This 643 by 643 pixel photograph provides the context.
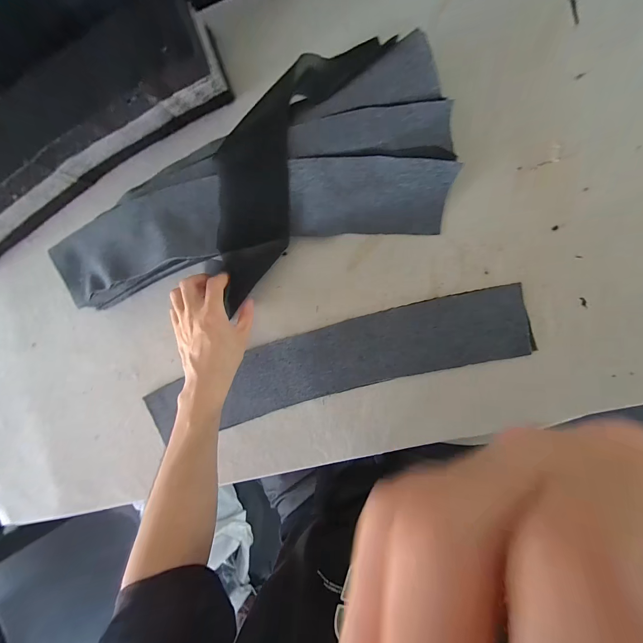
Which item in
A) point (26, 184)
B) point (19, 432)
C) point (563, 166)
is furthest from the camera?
point (19, 432)

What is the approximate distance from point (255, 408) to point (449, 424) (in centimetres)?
24.9

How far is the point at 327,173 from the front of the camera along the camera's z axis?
330 mm

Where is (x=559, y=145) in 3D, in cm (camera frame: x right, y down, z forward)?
(27.4, -20.3, 33.3)

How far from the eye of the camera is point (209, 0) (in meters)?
0.363

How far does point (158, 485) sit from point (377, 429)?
25.3 centimetres

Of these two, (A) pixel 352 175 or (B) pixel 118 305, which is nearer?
(A) pixel 352 175

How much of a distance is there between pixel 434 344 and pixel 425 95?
27.4 centimetres

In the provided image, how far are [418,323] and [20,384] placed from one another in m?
0.600

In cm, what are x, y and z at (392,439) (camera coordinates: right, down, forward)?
(8.9, 14.8, 36.3)

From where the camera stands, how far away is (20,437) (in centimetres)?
45.1

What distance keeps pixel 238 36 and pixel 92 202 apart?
0.306 m

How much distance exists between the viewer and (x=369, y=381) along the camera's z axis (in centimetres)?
37.0

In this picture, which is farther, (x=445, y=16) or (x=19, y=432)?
(x=19, y=432)

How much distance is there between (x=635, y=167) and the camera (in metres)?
0.326

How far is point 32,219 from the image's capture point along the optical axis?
0.418m

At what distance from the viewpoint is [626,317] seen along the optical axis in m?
0.327

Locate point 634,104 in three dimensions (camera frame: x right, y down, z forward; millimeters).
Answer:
(350, -242, 324)

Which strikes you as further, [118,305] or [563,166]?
[118,305]

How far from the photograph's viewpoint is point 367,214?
1.152 ft

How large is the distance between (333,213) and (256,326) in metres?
0.174

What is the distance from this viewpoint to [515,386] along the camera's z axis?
1.146 feet

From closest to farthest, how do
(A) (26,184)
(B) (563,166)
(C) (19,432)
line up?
1. (B) (563,166)
2. (A) (26,184)
3. (C) (19,432)
